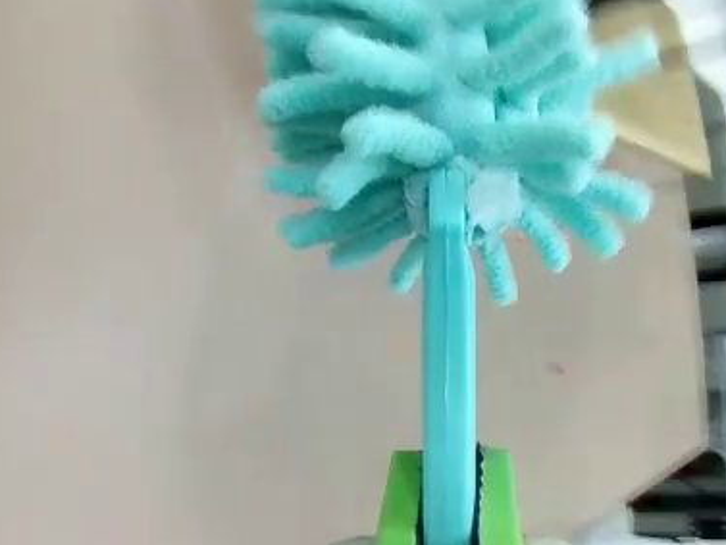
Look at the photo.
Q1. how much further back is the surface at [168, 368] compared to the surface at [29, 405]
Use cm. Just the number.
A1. 6.4

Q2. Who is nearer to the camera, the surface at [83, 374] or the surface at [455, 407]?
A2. surface at [455, 407]

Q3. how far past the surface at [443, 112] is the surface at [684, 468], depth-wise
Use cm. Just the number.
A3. 230.2

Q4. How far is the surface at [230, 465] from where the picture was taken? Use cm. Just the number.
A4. 42.7

